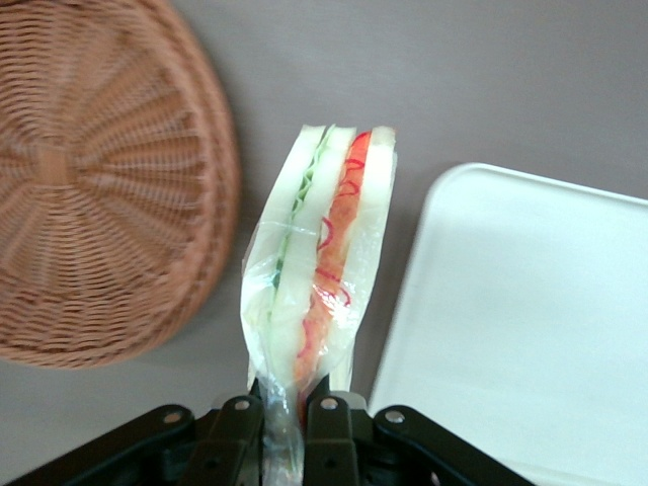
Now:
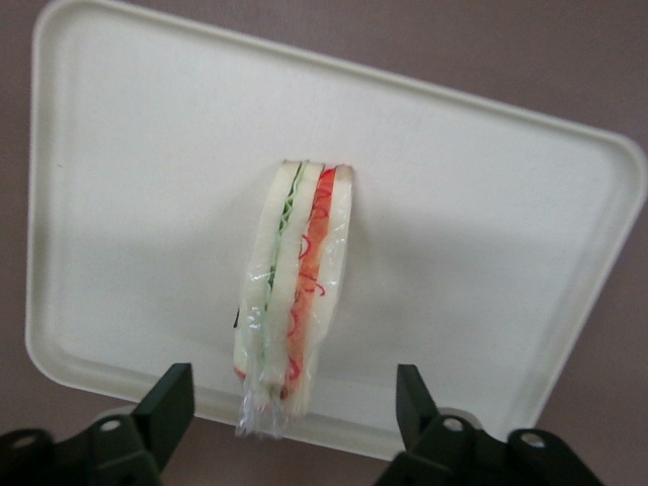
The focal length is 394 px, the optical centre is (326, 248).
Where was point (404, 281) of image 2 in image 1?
out of view
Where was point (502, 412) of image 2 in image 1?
out of view
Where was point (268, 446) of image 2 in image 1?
out of view
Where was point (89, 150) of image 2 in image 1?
[445, 273]
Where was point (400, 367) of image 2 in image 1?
on the gripper
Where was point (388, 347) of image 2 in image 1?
out of view
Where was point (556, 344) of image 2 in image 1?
out of view
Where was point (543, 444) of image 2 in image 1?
on the gripper
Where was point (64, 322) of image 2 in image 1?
hidden
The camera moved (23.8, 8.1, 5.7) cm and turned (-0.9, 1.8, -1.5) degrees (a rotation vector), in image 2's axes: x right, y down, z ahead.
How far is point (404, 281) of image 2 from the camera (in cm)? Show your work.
Match in image 1: out of view, so can't triangulate
Estimated depth ≈ 27.2 cm
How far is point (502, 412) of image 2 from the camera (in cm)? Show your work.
Match in image 1: out of view, so can't triangulate
Estimated depth ≈ 29.8 cm
